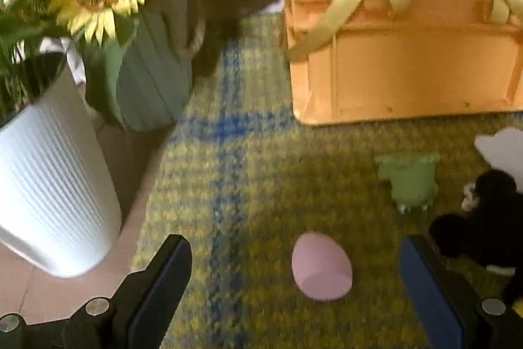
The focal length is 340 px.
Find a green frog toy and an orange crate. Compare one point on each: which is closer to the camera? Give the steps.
Green frog toy: at (407, 175), depth ≈ 25.7 cm
Orange crate: at (410, 62), depth ≈ 31.1 cm
Compare the depths: 25.7 < 31.1
Closer: green frog toy
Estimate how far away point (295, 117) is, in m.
0.35
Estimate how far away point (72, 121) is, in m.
0.20
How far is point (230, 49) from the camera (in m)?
0.46
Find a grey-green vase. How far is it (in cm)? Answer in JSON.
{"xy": [149, 73], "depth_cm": 32.8}
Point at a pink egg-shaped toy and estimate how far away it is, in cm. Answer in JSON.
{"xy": [320, 265], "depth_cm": 20.4}
